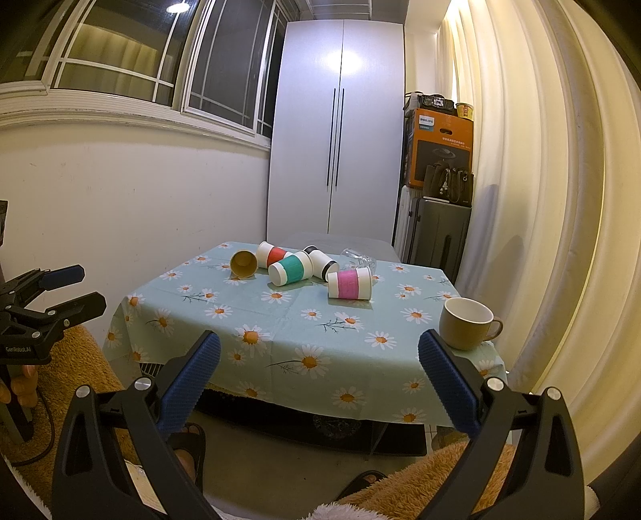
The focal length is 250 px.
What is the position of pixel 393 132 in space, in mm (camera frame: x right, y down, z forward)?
(560, -990, 1574)

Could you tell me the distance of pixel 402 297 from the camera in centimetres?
56.7

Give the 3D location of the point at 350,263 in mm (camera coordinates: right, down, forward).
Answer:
(86, -8, 636)

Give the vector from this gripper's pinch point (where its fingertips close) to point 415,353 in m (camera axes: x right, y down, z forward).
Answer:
(0.160, 0.108, 0.238)

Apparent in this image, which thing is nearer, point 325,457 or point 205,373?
point 205,373

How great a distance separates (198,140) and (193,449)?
1.239m

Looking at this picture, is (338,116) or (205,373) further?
(338,116)

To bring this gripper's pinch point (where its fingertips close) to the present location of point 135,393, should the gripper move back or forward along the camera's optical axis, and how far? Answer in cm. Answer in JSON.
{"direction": "back", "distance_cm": 7.2}

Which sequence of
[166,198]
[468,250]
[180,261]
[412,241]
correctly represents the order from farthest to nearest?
[412,241], [468,250], [180,261], [166,198]

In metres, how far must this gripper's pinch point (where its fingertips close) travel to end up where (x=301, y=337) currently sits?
0.282

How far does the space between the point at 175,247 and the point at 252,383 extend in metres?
0.842

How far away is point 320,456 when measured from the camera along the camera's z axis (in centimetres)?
52.2

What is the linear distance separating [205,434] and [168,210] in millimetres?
874

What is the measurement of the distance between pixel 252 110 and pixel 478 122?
1.518 m

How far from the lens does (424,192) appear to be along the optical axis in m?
1.348

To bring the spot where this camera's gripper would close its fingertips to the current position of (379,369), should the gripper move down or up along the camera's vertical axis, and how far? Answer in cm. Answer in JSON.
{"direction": "down", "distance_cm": 12.4}

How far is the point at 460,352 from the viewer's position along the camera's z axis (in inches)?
14.19

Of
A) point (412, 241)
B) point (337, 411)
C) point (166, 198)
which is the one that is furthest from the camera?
point (412, 241)

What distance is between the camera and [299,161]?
1.777 m

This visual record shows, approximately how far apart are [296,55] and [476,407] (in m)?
2.279

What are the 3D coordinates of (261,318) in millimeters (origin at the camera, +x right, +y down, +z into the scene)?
(-104, 97, 440)

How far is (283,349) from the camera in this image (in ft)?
1.243

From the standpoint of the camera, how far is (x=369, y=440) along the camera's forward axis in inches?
20.10

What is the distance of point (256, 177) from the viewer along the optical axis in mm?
1712

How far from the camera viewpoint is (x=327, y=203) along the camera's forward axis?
72.60 inches

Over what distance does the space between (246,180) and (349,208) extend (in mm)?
782

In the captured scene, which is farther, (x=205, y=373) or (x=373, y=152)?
(x=373, y=152)
